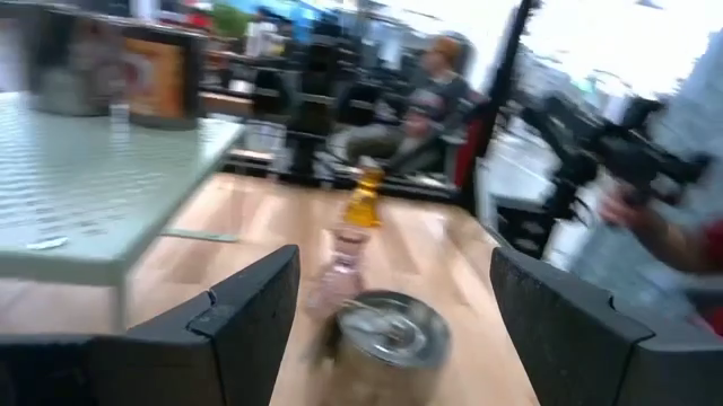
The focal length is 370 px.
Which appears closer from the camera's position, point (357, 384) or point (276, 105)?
point (357, 384)

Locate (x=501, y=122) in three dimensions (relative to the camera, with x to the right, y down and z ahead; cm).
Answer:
(28.7, -17.6, 76.5)

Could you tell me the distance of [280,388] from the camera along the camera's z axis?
0.30m

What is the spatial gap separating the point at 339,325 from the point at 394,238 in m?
0.37

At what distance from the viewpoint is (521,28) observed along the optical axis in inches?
27.15

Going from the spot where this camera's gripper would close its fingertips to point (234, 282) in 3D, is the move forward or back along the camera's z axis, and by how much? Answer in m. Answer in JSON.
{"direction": "back", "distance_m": 0.030}

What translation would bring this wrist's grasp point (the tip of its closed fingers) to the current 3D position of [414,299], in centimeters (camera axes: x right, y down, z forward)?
(2.9, 5.4, 17.6)

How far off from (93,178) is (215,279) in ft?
0.66

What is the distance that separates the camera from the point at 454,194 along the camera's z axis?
2.757 feet

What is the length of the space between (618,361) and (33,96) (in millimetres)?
496

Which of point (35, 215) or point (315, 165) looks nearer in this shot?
point (35, 215)

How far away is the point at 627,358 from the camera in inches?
2.31

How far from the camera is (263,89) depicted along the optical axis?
53.4cm

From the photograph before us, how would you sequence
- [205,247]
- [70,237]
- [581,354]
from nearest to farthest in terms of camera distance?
[581,354]
[70,237]
[205,247]

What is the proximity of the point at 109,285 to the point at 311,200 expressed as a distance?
534mm

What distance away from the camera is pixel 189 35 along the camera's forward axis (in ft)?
1.13

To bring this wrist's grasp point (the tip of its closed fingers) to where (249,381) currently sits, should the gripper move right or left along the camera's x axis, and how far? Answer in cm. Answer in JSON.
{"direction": "left", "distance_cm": 3.3}

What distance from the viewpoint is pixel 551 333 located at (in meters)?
0.08

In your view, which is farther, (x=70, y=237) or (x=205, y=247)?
(x=205, y=247)

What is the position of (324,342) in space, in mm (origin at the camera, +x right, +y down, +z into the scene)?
(-29, 100, 267)

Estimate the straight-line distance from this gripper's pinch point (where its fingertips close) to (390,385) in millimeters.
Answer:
154

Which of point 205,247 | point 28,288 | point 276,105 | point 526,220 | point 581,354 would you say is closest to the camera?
point 581,354

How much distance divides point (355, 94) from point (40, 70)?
36.4 cm

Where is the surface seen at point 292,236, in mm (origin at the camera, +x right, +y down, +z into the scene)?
(-108, 45, 547)

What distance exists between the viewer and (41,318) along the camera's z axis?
0.32 meters

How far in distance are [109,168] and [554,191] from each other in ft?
2.94

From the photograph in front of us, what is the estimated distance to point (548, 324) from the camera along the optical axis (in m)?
0.08
